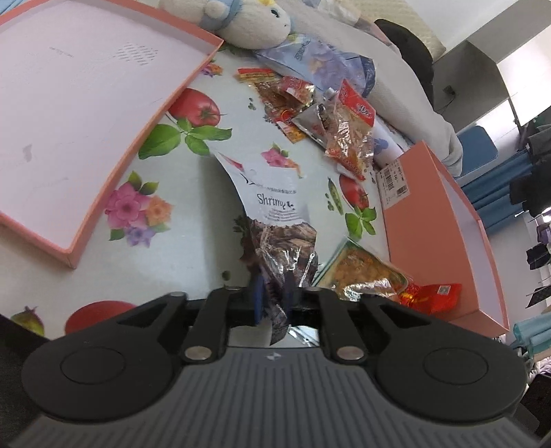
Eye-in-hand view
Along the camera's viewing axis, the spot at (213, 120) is 26.8 cm out.
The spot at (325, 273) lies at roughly 25.7 cm from the camera.
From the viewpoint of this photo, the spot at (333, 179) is 35.9 cm away.
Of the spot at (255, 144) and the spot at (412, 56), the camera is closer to the spot at (255, 144).
